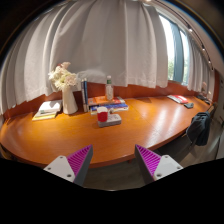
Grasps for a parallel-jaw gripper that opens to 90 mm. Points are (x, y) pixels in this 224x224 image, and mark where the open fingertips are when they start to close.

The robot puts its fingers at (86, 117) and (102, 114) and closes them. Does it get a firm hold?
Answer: No

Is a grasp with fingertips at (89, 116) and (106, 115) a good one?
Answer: No

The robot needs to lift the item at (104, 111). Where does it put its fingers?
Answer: [[94, 114], [110, 112]]

